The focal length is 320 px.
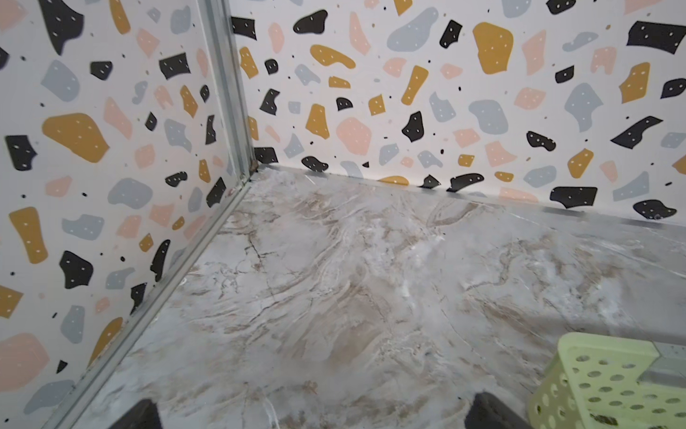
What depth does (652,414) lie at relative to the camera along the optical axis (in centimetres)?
26.2

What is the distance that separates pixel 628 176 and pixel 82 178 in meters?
0.671

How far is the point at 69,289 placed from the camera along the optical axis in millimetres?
303

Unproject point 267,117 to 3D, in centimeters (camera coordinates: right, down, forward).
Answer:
(-13.1, -15.2, 53.4)

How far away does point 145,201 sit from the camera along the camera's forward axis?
0.385 metres

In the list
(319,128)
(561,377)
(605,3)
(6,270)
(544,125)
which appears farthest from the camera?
(319,128)

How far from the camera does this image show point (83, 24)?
0.935 feet

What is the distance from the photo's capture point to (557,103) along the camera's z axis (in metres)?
0.436

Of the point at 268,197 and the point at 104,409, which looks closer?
the point at 104,409

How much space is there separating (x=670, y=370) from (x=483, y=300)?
145 mm

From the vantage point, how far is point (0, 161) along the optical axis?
23.4 cm

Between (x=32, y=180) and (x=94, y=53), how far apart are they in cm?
13.0

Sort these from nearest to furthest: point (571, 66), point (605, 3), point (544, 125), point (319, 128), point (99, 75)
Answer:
point (99, 75)
point (605, 3)
point (571, 66)
point (544, 125)
point (319, 128)

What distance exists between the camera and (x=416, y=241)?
42.3 centimetres

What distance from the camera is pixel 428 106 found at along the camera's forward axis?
469mm

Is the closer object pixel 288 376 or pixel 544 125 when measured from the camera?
pixel 288 376

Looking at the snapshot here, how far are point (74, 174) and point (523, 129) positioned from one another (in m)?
0.542

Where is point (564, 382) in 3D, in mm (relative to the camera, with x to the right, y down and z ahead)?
(145, 104, 219)

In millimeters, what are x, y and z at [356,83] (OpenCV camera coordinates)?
(17, -176, 471)

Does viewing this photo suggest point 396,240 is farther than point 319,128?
No

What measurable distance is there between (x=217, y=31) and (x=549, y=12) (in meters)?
0.410

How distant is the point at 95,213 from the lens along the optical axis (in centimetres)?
32.1

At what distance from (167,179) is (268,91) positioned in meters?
0.204
